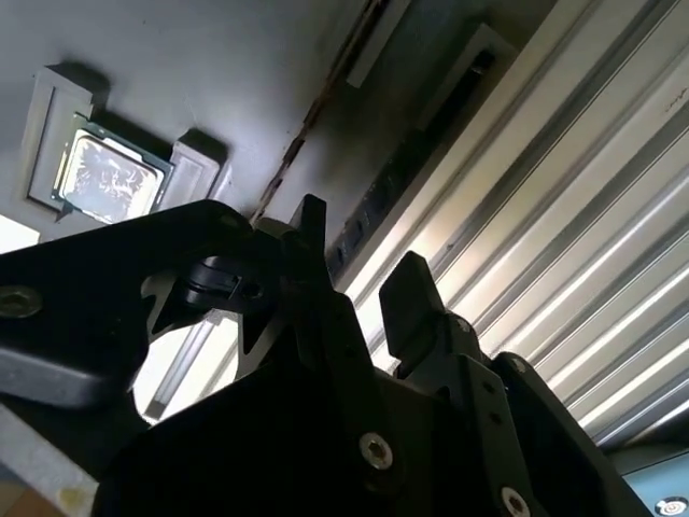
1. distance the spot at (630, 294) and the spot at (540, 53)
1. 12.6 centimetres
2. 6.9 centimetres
1. 12.6 centimetres
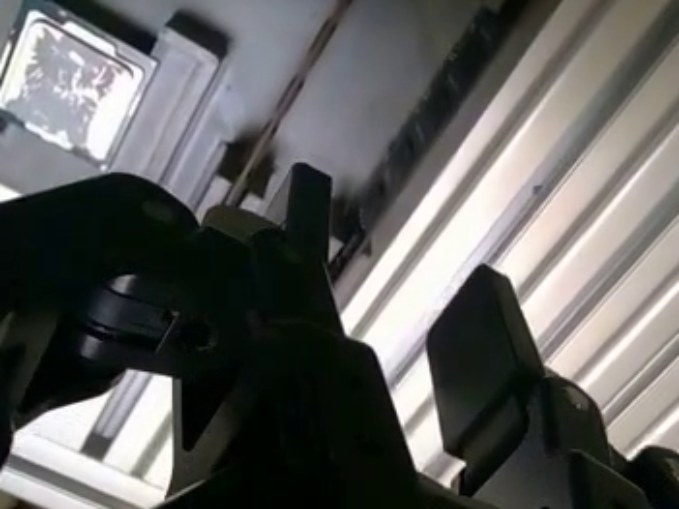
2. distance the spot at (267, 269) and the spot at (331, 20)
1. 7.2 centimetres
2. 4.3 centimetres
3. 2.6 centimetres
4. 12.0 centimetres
4. 12.0 centimetres
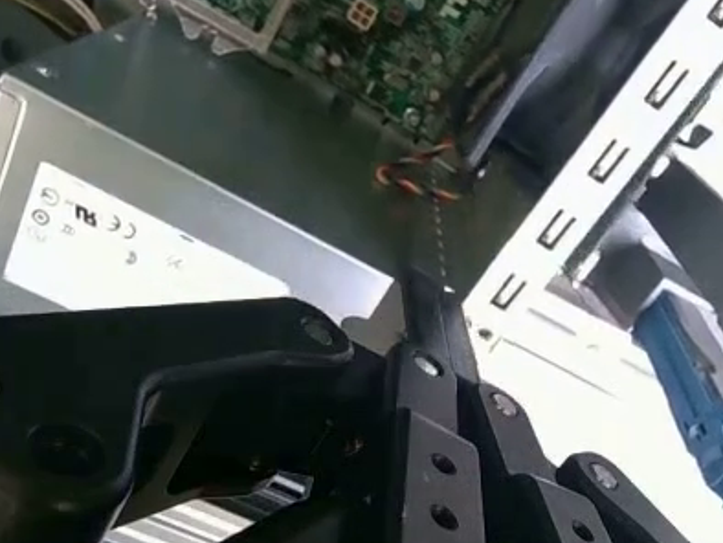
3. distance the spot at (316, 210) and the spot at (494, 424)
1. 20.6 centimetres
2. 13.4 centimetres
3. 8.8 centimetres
2. 13.4 centimetres
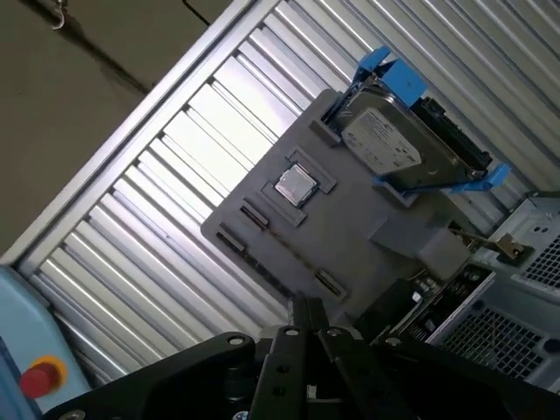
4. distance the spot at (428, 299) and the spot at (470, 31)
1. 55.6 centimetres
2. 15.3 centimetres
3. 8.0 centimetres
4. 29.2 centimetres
4. 29.2 centimetres
